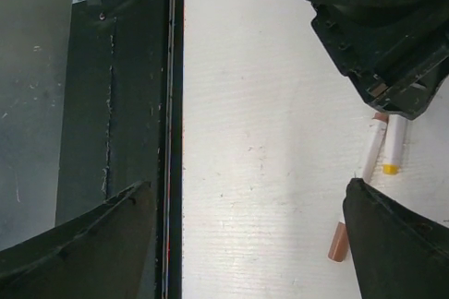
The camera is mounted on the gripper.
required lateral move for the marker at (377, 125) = right
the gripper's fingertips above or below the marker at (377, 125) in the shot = below
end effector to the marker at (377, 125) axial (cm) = 13.0
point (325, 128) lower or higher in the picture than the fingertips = higher
